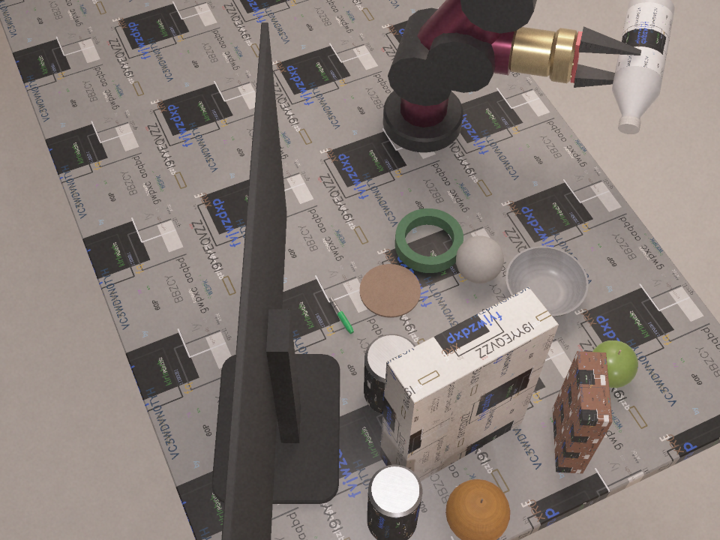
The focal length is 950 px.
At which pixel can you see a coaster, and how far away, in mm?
[390,290], 1445 mm

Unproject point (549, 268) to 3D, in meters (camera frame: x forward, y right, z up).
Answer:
(1.463, 0.290, 0.003)

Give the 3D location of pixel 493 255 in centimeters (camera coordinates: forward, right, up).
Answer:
(140.6, 19.6, 2.2)

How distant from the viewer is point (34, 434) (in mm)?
1999

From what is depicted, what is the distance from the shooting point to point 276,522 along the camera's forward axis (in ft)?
4.125

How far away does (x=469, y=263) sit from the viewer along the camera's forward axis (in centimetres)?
140.8

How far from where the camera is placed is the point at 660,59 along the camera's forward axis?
136.8 cm

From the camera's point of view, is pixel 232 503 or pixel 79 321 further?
pixel 79 321

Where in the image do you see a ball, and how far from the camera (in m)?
(479, 259), 1.402 m

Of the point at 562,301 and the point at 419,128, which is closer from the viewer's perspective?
the point at 562,301

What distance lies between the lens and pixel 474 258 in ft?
4.606

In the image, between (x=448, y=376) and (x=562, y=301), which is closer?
(x=448, y=376)

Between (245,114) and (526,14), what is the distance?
54.5 cm

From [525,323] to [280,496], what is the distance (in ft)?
1.370

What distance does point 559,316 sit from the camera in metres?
1.392

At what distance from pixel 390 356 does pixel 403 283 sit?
0.690 ft

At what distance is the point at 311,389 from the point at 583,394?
0.388 m

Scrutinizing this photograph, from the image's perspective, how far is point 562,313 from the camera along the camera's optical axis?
1389 mm

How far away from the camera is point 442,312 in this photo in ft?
4.690
